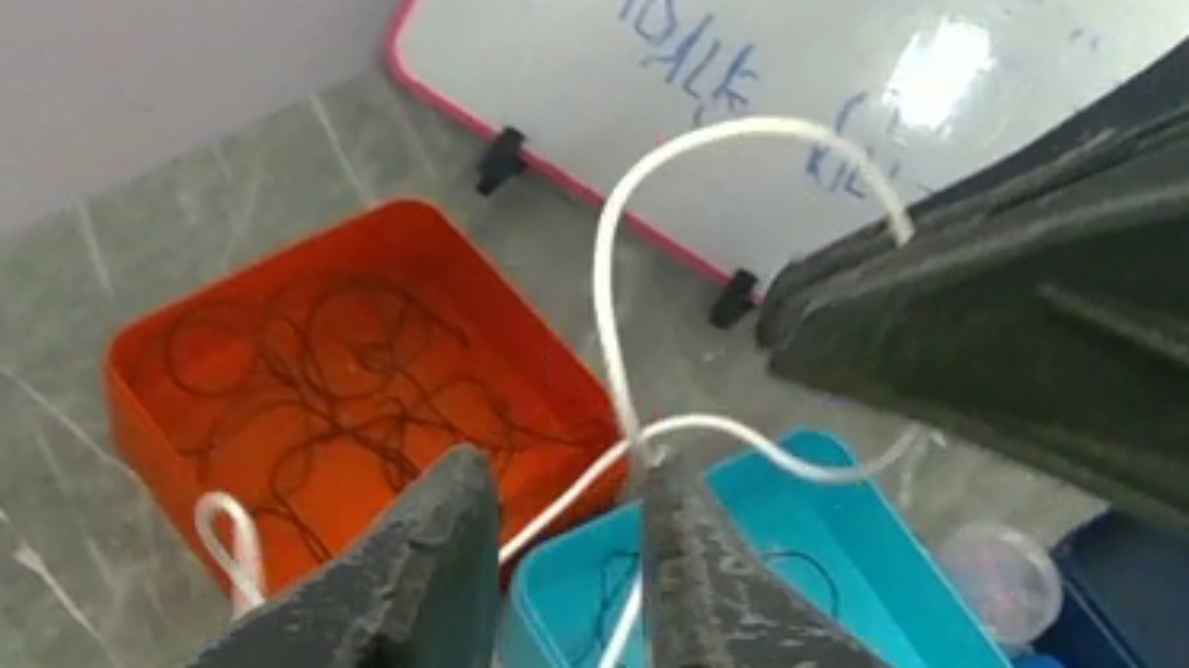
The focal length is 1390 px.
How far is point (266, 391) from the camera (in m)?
0.670
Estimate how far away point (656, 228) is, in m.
0.757
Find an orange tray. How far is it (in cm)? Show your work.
Position in the image: (359, 353)
Edges: (165, 508), (542, 319)
Span in the image = sqrt((542 - 165)^2 + (508 - 319)^2) = 422 px
Real span: about 19.7 cm
Distance = focal length * real span / span in the image = 1390 * 19.7 / 422 = 64.9 cm
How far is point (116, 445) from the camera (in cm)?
64.1
